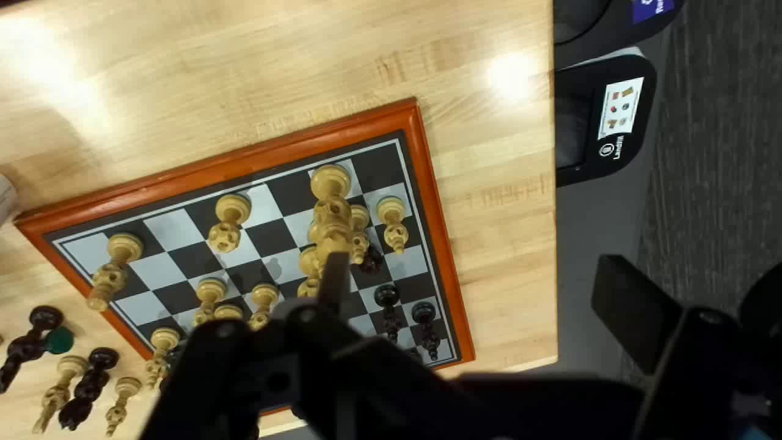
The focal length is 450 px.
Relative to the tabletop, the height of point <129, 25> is zero millimetres.
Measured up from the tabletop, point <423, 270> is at twenty-four millimetres.
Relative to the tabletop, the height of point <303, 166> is sixteen millimetres.
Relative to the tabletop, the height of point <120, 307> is seventeen millimetres.
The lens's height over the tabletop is three hundred seventy-one millimetres.
